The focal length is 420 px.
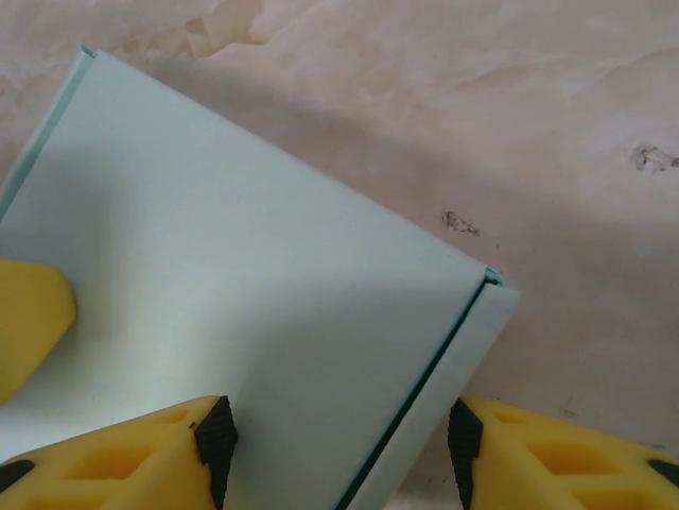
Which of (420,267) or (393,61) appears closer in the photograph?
(420,267)

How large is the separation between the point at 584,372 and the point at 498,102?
0.263 feet

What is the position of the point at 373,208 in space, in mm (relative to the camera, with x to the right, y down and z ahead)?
(8, -12, 95)

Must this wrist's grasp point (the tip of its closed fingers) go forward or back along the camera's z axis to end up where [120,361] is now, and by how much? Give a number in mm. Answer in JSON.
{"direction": "forward", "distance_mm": 21}

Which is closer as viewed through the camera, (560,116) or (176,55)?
(560,116)

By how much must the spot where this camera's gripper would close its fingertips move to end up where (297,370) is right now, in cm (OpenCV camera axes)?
(-1.0, -1.0, 0.3)

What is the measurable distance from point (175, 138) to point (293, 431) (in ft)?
0.277

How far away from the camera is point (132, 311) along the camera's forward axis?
11.4 cm

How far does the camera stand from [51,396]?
0.121m

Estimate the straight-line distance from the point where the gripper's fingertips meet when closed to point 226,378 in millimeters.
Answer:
30

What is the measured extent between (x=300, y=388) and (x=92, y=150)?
98 millimetres

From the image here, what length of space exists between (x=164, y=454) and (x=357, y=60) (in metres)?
0.134

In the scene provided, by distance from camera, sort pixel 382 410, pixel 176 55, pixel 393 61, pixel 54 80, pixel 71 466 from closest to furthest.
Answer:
pixel 71 466 < pixel 382 410 < pixel 393 61 < pixel 176 55 < pixel 54 80

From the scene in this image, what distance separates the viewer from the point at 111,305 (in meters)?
0.117

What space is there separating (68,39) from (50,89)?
27mm

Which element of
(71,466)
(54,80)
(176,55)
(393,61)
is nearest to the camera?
(71,466)

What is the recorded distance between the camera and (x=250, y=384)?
0.100m

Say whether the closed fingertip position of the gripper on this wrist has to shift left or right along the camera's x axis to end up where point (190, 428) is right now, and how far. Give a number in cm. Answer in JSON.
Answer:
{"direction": "left", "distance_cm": 2.7}

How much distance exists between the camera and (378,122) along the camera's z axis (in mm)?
139

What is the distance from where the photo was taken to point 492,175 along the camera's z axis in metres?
0.123

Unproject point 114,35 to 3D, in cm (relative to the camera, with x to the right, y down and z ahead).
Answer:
(-10.8, -10.7, 19.8)

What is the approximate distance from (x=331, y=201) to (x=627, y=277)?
0.078 metres

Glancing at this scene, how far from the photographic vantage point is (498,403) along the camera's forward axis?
84 millimetres

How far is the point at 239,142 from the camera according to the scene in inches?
4.33

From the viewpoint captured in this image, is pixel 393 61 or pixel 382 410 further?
pixel 393 61

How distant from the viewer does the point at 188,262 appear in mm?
110

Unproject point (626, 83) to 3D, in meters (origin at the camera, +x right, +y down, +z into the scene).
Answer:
(0.079, -0.048, 0.114)
